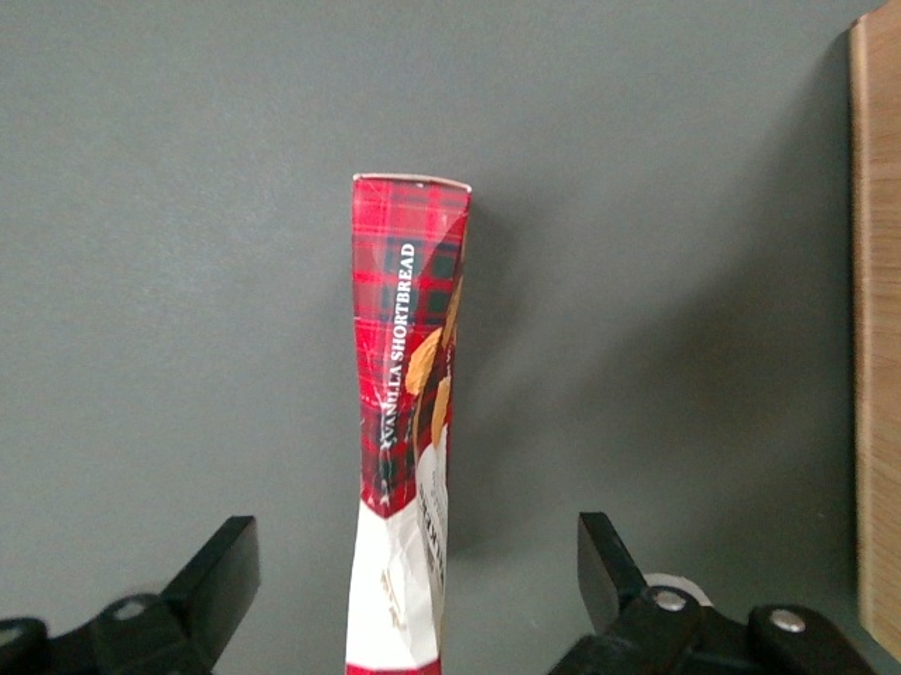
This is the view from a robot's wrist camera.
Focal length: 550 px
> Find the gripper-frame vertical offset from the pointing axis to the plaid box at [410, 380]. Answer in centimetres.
The up/down move of the end effector in its own frame that lines it up with the plaid box at [410, 380] is 4 cm up.
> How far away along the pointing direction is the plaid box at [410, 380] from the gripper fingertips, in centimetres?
The forward offset of the plaid box at [410, 380] from the gripper's fingertips along the approach axis is 3 cm.
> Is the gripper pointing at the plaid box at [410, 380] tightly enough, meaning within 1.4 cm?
nope
